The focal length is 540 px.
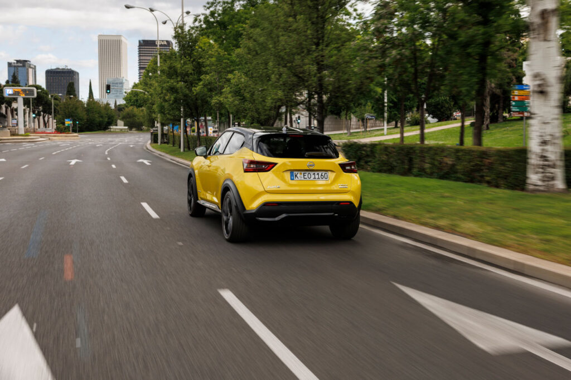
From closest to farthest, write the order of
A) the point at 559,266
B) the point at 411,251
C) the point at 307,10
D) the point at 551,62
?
the point at 559,266 < the point at 411,251 < the point at 551,62 < the point at 307,10

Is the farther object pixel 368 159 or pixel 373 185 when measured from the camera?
pixel 368 159

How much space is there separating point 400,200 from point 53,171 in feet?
51.4

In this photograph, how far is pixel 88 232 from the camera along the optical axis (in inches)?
320

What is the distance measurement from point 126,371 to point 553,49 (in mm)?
10243

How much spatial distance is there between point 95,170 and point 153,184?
719 cm

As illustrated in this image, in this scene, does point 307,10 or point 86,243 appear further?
point 307,10

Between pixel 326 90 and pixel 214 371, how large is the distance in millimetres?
14497

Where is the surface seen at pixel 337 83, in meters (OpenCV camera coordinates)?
(1.60, -3.32, 16.77)

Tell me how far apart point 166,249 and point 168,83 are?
94.0 feet

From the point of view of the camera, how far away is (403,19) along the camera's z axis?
16.9m

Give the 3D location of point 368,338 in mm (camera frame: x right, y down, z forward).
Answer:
(589, 1057, 3840)

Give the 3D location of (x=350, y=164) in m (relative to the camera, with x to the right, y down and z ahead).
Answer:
(0.88, -0.35, 7.34)

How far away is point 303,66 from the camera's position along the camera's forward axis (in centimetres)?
1639

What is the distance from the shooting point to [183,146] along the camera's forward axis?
129 feet

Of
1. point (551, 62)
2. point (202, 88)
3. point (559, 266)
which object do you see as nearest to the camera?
point (559, 266)

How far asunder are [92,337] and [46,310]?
2.69ft

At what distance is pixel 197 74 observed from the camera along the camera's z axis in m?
35.2

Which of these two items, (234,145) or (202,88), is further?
(202,88)

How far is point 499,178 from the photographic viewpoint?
39.9ft

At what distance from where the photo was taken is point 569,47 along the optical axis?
17469mm

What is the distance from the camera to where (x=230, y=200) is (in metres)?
7.40

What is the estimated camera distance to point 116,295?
4805mm
